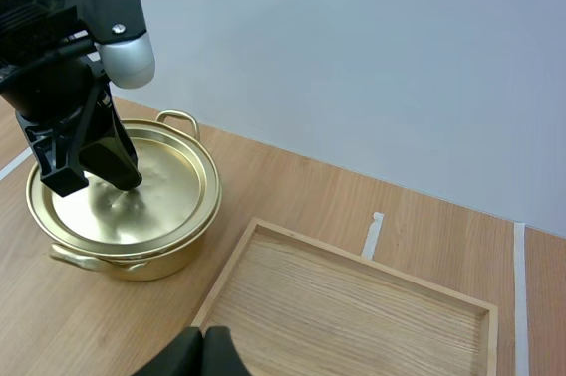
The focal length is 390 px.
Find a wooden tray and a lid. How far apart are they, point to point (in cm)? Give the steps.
Wooden tray: at (361, 342), depth ≈ 35.8 cm
Lid: at (106, 221), depth ≈ 34.7 cm
Difference in the image plane ≈ 25.9 cm
Depth difference = 35.8 - 34.7 = 1.1 cm
Straight-line distance = sqrt(difference in the image plane^2 + depth difference^2) = sqrt(25.9^2 + 1.1^2) = 25.9 cm
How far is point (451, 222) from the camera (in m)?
0.463
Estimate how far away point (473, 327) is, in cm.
37.1
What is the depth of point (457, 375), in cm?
34.4
